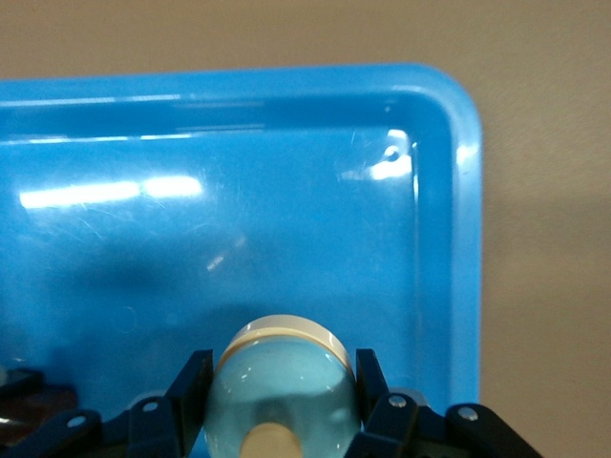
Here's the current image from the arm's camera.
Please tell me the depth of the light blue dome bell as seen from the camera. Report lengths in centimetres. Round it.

13 centimeters.

